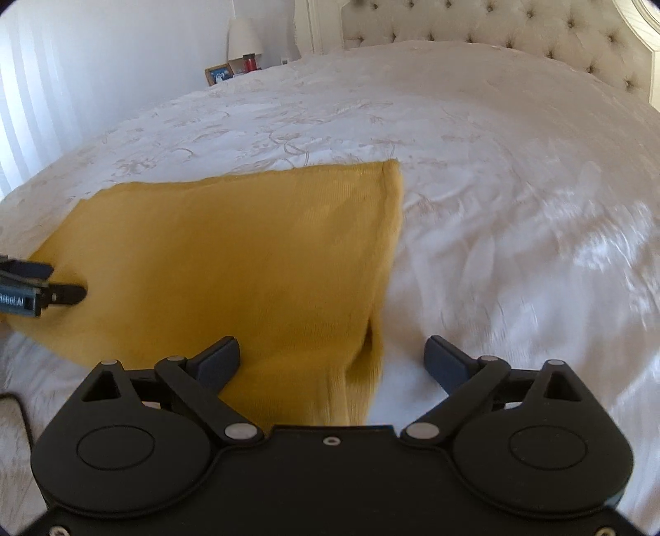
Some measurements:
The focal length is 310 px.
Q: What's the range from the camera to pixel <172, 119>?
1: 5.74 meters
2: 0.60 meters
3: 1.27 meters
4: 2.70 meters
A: 2: 0.60 meters
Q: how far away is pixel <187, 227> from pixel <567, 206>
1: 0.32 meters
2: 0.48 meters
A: 1: 0.32 meters
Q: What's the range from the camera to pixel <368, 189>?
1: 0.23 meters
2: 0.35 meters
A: 1: 0.23 meters
